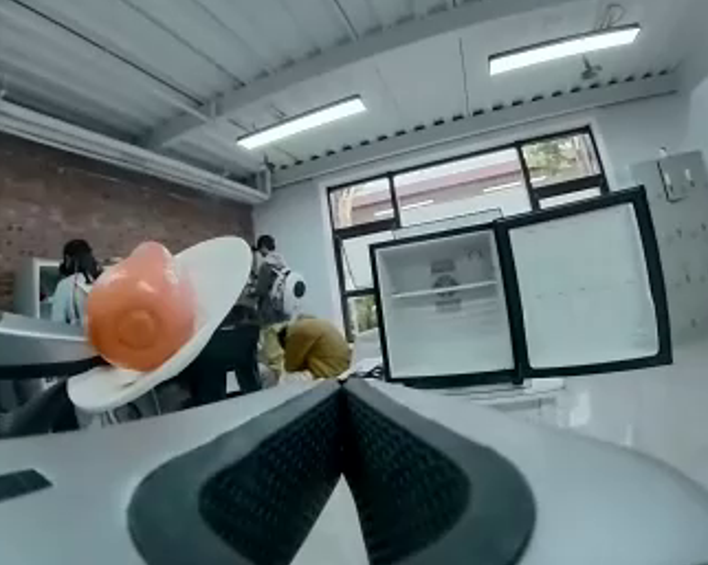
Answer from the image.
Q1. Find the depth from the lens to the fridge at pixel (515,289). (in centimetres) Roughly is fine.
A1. 87 cm.

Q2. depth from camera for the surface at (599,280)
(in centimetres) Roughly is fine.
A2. Approximately 75 cm.

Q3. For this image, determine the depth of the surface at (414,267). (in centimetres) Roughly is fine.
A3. Roughly 123 cm from the viewpoint.

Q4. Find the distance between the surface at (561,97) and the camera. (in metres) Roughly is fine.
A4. Roughly 3.03 m.

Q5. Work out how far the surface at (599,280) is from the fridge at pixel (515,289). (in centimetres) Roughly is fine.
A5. About 22 cm, straight-line.

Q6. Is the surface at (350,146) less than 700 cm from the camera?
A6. yes

